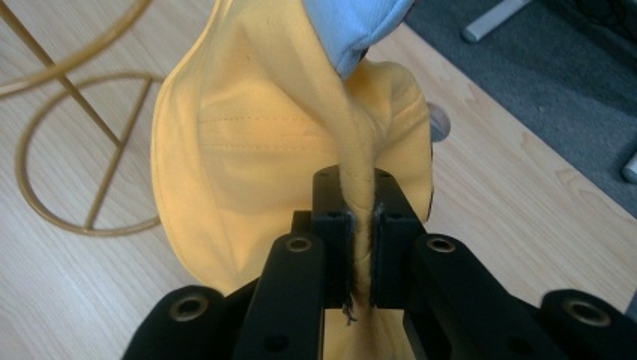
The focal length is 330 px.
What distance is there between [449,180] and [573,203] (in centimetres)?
13.5

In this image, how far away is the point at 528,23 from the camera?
135.2 cm

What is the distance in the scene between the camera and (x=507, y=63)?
1.250m

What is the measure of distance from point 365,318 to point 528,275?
0.281 m

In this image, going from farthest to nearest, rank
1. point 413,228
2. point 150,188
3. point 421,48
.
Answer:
point 421,48
point 150,188
point 413,228

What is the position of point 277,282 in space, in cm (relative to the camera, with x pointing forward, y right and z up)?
(6.1, -0.8, -1.9)

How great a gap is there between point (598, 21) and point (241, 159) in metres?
1.928

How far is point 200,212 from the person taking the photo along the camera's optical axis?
17.2cm

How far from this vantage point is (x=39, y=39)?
0.318 m

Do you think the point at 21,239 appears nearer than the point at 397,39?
Yes

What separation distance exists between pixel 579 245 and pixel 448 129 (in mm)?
169

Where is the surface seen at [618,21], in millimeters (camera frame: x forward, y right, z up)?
(1409, 1298, 684)

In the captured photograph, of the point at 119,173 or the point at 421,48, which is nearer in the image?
the point at 119,173

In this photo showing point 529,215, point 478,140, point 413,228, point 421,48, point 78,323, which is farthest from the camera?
point 421,48

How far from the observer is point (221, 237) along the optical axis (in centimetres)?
16.8

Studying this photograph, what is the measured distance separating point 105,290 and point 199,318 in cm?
24.7

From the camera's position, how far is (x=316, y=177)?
103mm

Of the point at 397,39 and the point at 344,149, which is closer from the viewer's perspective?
the point at 344,149

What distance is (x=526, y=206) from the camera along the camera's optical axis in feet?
1.069

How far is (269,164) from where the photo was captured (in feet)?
0.424

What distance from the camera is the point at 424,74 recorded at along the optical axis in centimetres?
37.0

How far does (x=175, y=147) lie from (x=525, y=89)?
1385 mm

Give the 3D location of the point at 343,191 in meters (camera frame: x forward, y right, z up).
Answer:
(0.091, 0.007, -0.003)
